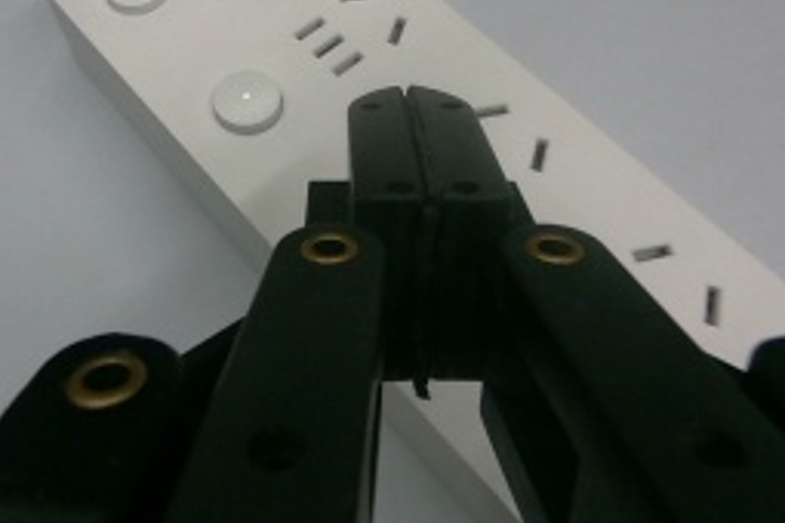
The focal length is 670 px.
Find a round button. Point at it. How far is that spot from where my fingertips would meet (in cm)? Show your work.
Where the fingertips would meet: at (417, 187), depth ≈ 11.2 cm
Round button: at (244, 96), depth ≈ 14.1 cm
Forward = object depth - fingertip depth = 14.1 - 11.2 = 2.9 cm
Right of the fingertips ≈ -3.4 cm
Down from the fingertips ≈ -1.9 cm
Straight-line distance = sqrt(forward^2 + right^2 + down^2) = sqrt(2.9^2 + (-3.4)^2 + (-1.9)^2) = 4.9 cm
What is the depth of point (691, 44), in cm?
18.9
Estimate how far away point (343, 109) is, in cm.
14.3
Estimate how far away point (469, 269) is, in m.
0.082
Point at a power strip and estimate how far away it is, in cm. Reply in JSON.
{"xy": [244, 16], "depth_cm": 15.4}
